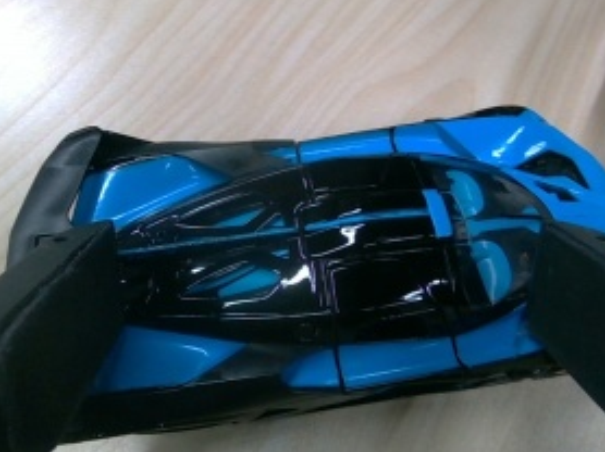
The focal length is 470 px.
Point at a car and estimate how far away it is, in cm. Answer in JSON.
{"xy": [327, 255], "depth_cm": 8.9}
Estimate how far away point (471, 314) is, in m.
0.10
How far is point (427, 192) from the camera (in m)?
0.11
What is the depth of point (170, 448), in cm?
11.0
